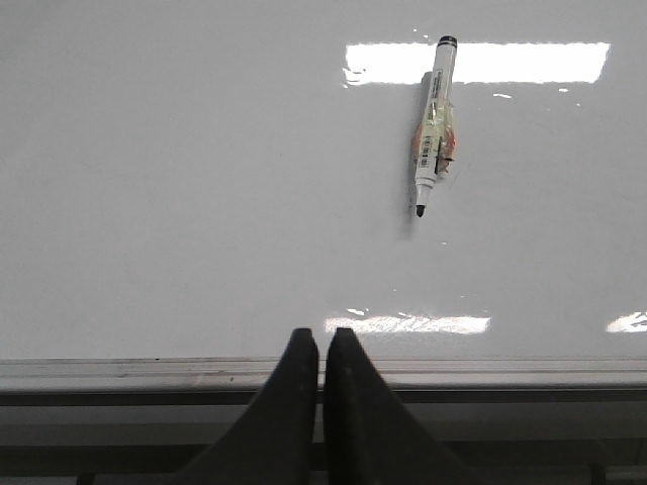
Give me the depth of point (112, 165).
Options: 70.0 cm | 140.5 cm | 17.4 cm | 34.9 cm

34.9 cm

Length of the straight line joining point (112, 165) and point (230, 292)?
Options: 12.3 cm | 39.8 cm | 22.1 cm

12.3 cm

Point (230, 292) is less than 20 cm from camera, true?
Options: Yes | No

No

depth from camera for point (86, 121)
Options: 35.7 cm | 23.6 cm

35.7 cm

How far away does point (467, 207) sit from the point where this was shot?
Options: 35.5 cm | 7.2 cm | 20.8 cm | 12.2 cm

35.5 cm

